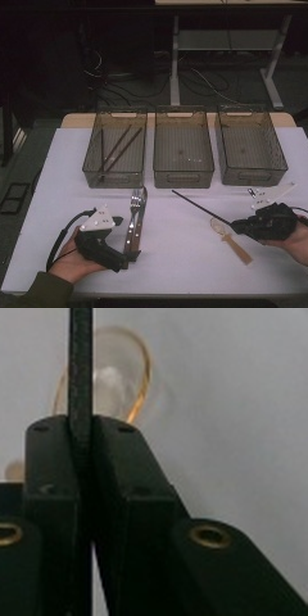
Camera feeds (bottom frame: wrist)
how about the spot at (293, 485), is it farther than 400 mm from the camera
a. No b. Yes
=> a
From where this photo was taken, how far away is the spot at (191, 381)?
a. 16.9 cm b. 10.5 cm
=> a
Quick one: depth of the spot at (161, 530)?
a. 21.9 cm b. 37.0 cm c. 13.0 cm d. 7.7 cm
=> d
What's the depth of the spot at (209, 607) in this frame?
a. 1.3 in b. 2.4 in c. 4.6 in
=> b
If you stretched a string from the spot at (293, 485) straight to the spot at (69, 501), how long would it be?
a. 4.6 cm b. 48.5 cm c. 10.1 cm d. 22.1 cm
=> c
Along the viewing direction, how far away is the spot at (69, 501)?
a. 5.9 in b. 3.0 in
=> b
